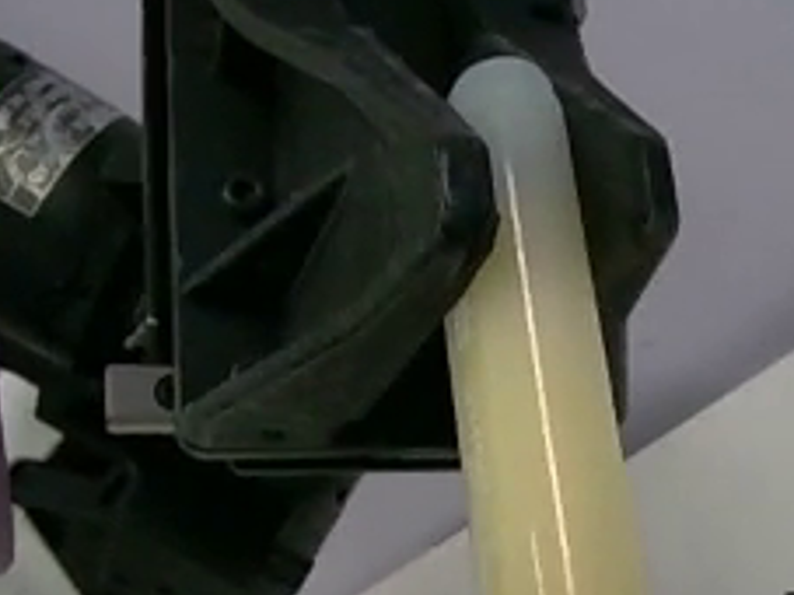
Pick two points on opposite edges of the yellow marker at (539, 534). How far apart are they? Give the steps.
True size ≈ 1.6 cm
Endpoints: (474, 542), (634, 523)
Size in pixels = √((634 - 474)² + (542 - 523)²) = 161 px
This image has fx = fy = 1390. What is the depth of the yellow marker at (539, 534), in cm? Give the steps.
Distance from the camera = focal length × true size / size in pixels = 1390 × 1.6 / 161 = 13.8 cm
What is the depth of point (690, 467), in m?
0.69
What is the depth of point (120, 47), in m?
0.60
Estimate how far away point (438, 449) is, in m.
0.21
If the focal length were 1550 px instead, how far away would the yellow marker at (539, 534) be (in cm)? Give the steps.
Distance from the camera = focal length × true size / size in pixels = 1550 × 1.6 / 161 = 15.4 cm
